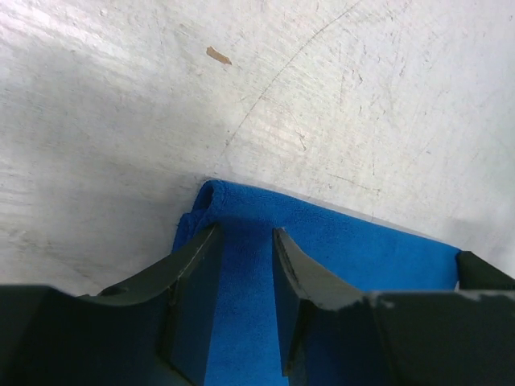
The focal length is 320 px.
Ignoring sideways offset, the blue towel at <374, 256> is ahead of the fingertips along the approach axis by 32 mm.
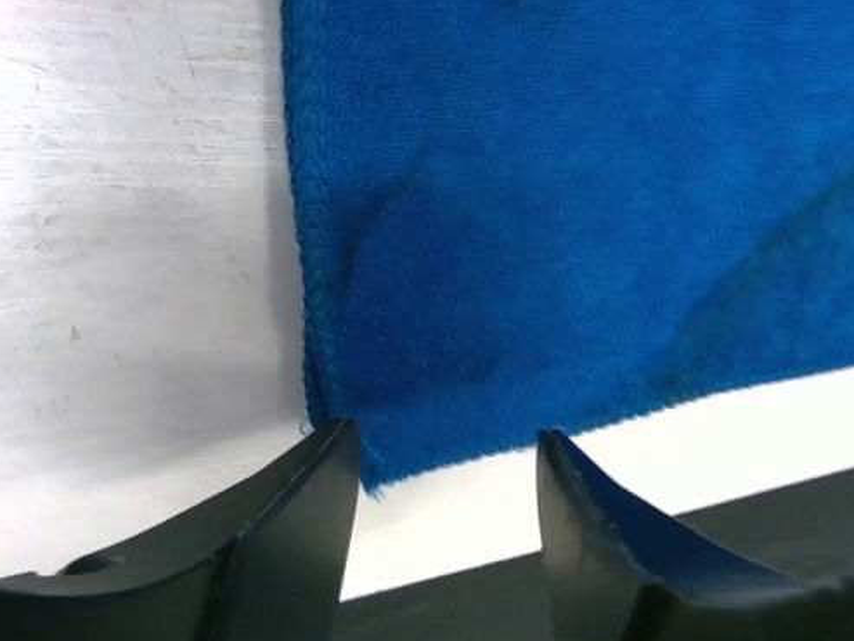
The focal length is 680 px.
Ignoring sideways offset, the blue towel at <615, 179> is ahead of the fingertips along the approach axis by 52 mm.
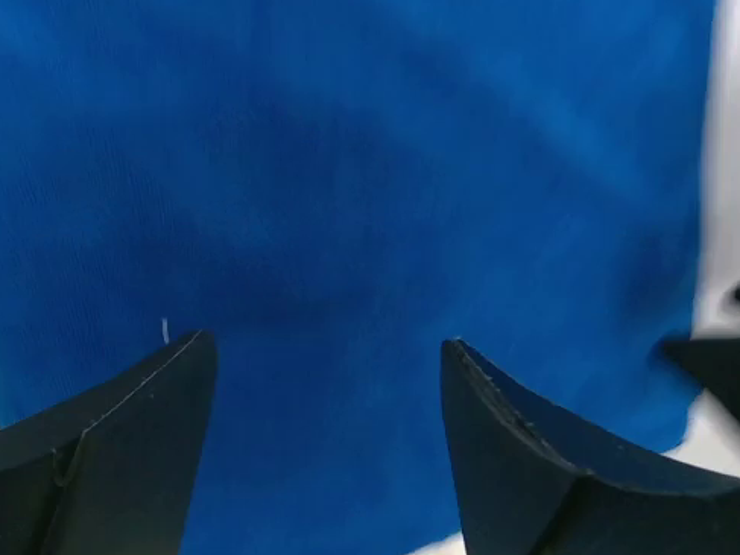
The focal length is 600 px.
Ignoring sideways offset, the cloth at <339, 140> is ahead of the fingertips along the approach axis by 79 mm.
